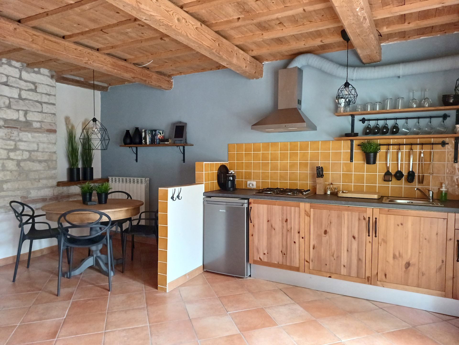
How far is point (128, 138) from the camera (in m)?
4.688
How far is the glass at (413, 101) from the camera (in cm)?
300.9
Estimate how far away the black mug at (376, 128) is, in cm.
319.1
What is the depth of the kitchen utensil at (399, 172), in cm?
308.6
